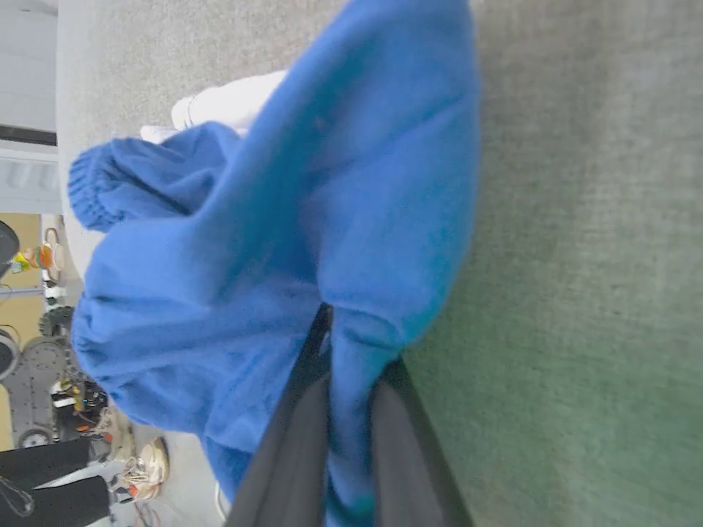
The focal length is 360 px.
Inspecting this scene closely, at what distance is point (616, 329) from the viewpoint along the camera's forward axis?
0.294 feet

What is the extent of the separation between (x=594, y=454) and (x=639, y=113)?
89 mm

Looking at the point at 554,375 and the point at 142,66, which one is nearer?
the point at 554,375

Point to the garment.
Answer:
(263, 256)

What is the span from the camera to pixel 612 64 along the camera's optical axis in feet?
0.26

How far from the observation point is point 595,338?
9.3 centimetres

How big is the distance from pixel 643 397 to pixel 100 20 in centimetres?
41.8

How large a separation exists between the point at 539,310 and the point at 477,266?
0.02 meters

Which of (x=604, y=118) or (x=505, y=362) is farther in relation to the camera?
(x=505, y=362)

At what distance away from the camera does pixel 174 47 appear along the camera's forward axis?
0.650 feet

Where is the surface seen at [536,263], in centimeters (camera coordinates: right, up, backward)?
(5.0, 0.0, -9.8)

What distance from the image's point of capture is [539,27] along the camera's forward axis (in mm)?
87

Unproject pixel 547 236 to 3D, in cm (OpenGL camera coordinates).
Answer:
(5.1, 0.7, -9.5)

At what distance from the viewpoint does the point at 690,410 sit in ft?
0.27

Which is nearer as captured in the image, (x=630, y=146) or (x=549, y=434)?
(x=630, y=146)

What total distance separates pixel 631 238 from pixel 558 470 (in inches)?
2.88

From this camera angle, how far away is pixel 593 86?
0.270 feet

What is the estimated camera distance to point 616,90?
8.0cm
